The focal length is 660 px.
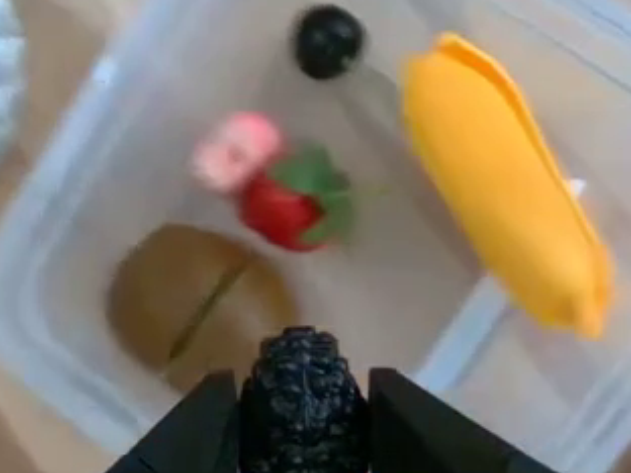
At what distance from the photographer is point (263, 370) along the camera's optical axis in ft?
0.33

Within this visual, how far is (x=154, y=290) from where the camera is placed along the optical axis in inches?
7.79

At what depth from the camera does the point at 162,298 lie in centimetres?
19.7

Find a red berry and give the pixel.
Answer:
(284, 209)

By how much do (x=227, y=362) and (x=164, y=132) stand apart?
0.317 ft

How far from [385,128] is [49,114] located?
5.05 inches

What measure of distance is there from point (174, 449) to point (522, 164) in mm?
156

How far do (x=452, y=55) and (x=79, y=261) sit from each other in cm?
15.1

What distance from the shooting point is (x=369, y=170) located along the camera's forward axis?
241 millimetres

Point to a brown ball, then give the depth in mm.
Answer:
[193,306], 196 mm

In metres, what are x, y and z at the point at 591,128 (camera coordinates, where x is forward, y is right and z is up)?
(0.237, 0.093, 0.036)

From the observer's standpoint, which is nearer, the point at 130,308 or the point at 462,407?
the point at 130,308

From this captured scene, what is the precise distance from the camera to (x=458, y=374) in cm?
23.6

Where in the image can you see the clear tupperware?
(73, 225)

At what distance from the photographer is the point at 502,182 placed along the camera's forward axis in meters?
0.20

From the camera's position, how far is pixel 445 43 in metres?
0.20

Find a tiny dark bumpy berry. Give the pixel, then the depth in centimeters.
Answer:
(300,413), 9.4 centimeters

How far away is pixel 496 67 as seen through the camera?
0.661 feet

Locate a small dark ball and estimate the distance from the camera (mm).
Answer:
(326, 39), 222 mm

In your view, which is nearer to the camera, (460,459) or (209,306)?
(460,459)

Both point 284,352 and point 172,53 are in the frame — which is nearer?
point 284,352

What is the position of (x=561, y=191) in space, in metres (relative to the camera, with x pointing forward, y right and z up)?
(0.203, 0.072, 0.013)
